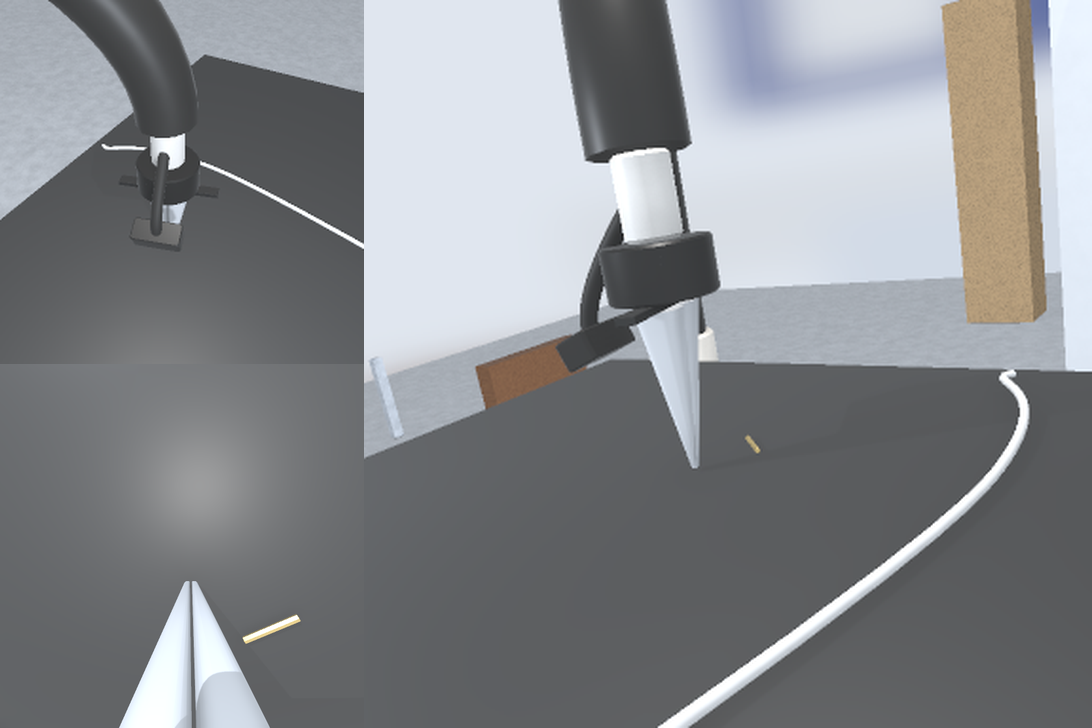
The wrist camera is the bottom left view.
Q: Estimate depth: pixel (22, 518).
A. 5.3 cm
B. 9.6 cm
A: B
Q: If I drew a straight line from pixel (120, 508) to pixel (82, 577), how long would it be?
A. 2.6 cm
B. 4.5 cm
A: B
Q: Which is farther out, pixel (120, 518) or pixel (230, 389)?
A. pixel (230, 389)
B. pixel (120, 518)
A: B
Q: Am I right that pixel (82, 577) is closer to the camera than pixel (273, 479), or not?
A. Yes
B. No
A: B
